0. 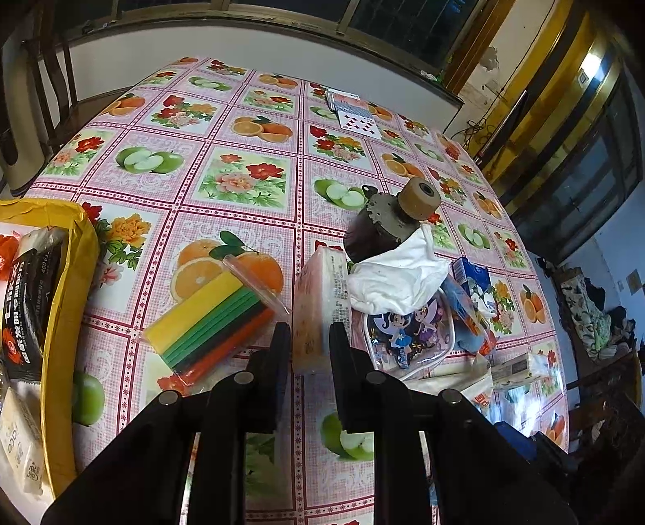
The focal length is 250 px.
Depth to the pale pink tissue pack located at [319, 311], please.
0.138 m
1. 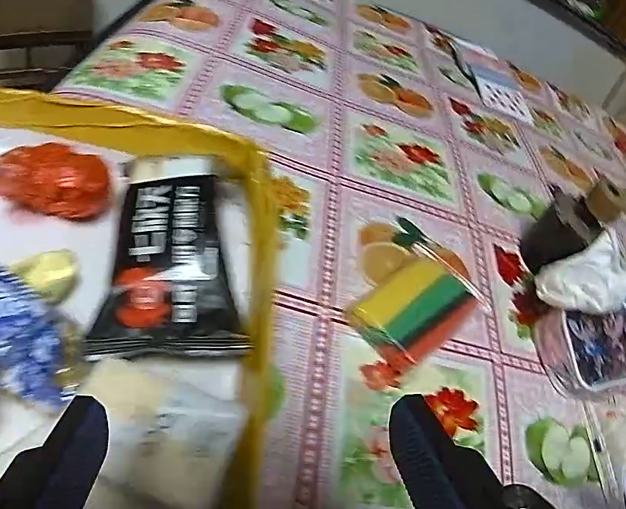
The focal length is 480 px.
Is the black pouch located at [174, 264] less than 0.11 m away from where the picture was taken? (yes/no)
no
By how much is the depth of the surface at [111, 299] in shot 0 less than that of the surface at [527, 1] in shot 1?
1.096 m
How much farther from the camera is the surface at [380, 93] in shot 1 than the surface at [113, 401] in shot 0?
0.383 m
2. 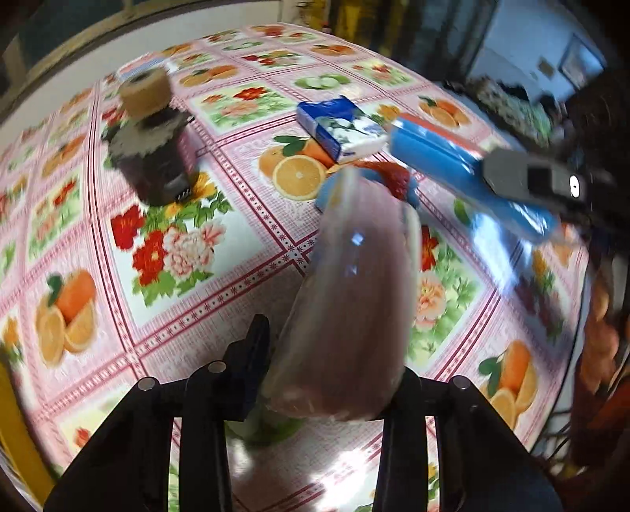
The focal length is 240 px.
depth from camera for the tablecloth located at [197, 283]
0.139 m
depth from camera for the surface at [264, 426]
0.107 m
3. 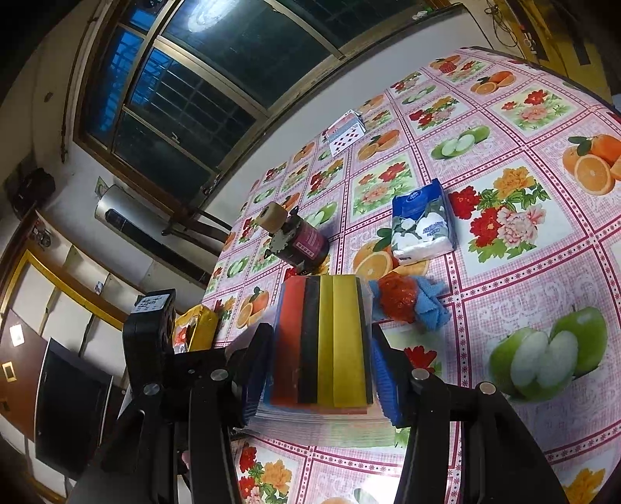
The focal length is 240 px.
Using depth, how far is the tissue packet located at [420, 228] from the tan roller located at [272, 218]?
0.158 m
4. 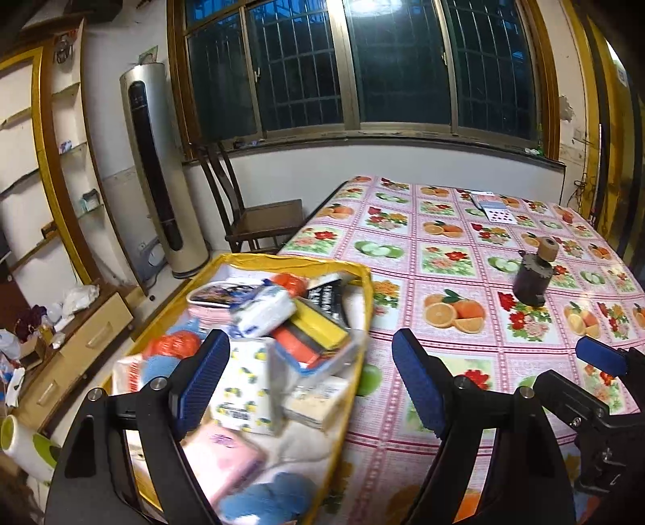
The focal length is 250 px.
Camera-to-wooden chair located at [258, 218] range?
1.395 m
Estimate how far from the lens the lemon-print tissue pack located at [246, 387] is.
0.155 m
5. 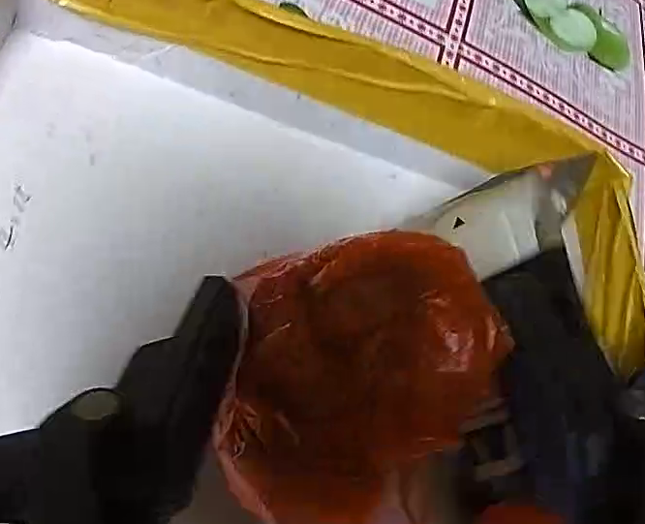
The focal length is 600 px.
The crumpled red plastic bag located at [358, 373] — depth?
0.098 m
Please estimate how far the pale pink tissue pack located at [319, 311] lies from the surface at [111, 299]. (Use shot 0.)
0.160 m
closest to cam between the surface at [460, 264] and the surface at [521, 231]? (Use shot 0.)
the surface at [460, 264]
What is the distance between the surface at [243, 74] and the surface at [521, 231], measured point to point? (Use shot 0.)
2.974 m
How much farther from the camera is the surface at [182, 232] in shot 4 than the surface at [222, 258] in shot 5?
1.564 m
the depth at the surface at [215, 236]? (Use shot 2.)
0.153 m
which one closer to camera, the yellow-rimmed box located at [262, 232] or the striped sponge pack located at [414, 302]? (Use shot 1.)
the yellow-rimmed box
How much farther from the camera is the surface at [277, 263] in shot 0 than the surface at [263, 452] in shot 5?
0.113 m
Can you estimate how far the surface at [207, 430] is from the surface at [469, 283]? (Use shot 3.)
0.180 m
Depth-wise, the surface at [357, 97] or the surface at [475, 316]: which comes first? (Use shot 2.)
the surface at [475, 316]
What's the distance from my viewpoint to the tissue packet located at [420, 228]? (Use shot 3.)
0.184 m
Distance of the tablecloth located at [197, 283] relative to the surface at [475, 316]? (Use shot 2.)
0.195 m
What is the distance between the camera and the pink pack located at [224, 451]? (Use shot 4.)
0.137 m
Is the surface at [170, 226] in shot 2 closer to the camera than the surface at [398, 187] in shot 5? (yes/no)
yes
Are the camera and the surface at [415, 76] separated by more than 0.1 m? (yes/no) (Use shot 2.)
yes
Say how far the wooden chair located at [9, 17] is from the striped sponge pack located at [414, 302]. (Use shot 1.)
1.206 m
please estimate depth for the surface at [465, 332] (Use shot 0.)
0.216 m
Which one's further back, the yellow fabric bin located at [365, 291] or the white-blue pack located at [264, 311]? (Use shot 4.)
the yellow fabric bin
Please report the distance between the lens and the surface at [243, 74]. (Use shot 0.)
0.430 m
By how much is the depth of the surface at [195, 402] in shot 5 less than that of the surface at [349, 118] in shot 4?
1.260 m
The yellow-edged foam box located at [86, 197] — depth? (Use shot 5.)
0.171 m
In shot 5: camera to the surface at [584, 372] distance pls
0.088 m
